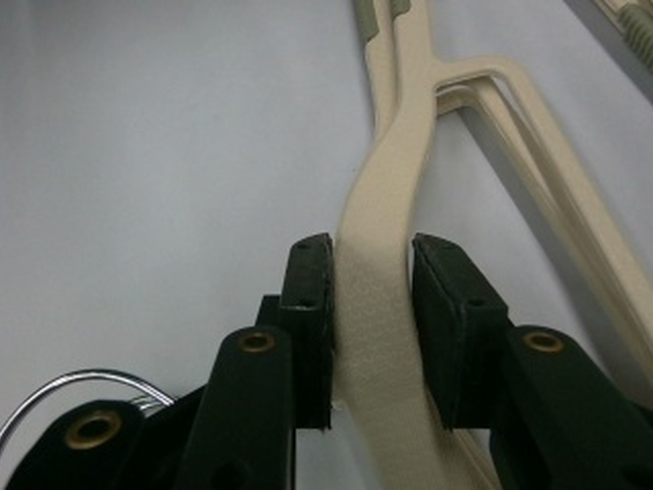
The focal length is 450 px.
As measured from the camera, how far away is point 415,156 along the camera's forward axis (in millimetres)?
102

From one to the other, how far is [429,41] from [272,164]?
62 millimetres

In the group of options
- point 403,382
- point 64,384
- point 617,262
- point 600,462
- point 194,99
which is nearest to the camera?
point 600,462

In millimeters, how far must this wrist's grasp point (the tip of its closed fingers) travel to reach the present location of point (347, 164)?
46

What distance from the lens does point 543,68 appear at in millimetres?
144

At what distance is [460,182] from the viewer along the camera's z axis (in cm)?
13.4

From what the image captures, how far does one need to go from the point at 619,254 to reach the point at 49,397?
0.164m

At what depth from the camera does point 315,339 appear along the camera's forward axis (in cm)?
7.2

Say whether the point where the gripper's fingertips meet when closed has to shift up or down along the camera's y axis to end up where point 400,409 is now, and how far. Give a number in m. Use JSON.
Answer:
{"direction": "down", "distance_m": 0.022}

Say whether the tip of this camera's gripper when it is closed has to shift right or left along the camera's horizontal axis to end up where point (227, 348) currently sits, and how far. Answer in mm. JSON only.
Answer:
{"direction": "left", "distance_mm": 25}

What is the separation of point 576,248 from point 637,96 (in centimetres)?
5.6

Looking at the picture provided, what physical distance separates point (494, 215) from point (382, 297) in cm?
5.9

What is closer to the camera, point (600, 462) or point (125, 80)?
point (600, 462)

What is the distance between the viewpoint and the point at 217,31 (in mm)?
181

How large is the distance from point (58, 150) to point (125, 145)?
0.029m

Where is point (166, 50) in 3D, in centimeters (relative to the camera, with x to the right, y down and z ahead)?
(-6.6, -8.0, 18.2)

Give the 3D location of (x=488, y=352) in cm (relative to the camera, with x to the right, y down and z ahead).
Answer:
(2.5, 1.7, 6.9)

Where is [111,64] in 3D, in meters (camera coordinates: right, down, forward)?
(-0.090, -0.075, 0.185)

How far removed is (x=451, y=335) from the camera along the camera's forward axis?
71 mm

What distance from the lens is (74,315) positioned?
0.142 m

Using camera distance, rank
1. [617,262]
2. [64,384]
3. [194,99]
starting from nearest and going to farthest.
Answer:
[617,262] → [64,384] → [194,99]

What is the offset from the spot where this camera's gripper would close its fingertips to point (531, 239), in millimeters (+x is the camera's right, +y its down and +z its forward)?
(47, -8, 11)

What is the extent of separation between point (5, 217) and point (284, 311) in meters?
0.146

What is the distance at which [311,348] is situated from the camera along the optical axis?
7.2cm

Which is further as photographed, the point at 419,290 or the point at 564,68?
the point at 564,68

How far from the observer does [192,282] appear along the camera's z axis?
139 mm

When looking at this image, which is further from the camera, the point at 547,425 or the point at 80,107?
the point at 80,107
